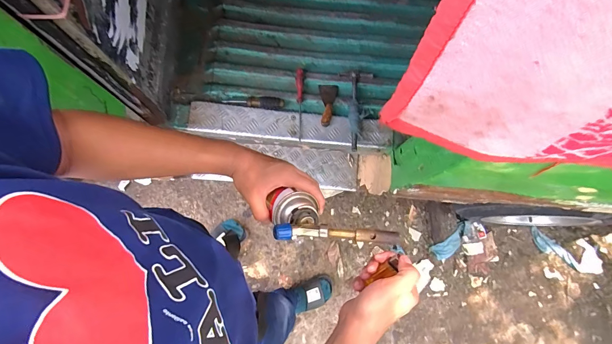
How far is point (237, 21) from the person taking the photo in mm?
978

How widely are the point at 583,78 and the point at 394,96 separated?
21.3 cm

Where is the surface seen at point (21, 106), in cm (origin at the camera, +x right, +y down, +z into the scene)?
(-25.6, -5.9, 29.5)

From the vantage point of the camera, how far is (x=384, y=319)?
368 millimetres

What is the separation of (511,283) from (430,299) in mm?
337

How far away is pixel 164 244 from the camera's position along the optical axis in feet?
1.101

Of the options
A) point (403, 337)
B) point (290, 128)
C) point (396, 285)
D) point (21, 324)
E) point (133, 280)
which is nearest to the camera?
point (21, 324)

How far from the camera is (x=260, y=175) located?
0.447 metres

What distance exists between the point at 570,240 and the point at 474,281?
1.465 feet

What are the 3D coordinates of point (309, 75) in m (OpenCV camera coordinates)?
(0.009, -0.288, 0.974)

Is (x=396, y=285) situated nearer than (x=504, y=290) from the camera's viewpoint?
Yes

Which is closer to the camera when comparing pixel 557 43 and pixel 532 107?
pixel 557 43

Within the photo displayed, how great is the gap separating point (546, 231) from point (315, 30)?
1250 mm

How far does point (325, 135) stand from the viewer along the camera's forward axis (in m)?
0.925

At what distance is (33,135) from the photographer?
1.006 feet

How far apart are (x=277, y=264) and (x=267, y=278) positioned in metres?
0.067

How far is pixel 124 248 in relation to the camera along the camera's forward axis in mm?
265

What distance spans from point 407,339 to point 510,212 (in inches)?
24.67

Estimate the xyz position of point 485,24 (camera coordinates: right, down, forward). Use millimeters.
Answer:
(169, -139, 309)

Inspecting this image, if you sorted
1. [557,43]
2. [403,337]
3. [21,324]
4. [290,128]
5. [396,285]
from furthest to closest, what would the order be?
[403,337] > [290,128] > [396,285] > [557,43] > [21,324]

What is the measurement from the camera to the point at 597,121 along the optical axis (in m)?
0.367

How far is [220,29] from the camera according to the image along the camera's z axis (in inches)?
38.24

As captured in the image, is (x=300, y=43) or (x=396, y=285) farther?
(x=300, y=43)
